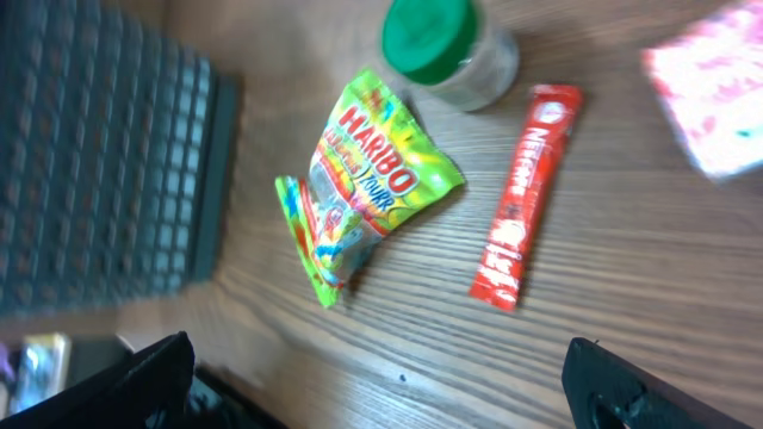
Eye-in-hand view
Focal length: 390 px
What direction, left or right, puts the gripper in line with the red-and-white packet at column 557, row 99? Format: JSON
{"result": "right"}
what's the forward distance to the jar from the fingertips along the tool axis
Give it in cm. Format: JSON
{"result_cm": 18.5}
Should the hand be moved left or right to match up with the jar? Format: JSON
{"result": "right"}
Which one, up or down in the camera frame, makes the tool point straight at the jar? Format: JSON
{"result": "up"}
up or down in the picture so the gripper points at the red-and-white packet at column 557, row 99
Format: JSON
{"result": "up"}
